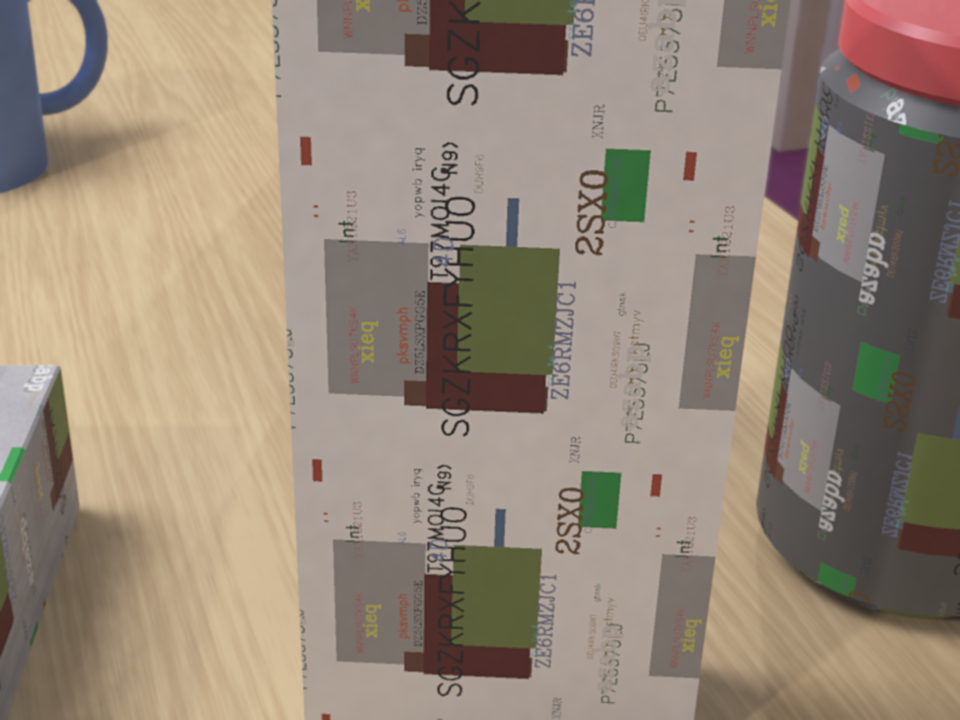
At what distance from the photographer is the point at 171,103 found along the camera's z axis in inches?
27.55

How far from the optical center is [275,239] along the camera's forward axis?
1.849 feet

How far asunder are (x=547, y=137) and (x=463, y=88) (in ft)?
0.056

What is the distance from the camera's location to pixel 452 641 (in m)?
0.307

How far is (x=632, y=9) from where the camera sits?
9.37 inches

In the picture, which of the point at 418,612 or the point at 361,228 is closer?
the point at 361,228

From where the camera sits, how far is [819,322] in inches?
13.65

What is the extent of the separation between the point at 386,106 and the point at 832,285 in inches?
5.46

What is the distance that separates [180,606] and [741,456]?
175 mm

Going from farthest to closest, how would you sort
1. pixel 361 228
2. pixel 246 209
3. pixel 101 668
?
pixel 246 209, pixel 101 668, pixel 361 228

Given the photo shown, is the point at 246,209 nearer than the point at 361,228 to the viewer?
No

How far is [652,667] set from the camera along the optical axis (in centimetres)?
30.8

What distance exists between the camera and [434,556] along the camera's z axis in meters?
0.296

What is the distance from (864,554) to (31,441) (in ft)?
0.690

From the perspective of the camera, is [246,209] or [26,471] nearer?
[26,471]

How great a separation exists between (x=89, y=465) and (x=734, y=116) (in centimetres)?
24.8

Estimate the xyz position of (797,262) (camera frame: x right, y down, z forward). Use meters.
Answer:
(0.080, -0.025, 0.356)

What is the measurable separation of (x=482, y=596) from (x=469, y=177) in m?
0.095

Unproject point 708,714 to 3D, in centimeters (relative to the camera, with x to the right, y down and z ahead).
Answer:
(5.4, 8.4, 33.6)

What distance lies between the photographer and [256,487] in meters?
0.413

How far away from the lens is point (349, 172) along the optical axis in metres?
0.254

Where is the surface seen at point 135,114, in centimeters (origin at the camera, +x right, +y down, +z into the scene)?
(-16.7, -11.9, 68.5)

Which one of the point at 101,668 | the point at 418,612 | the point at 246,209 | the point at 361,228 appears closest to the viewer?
the point at 361,228
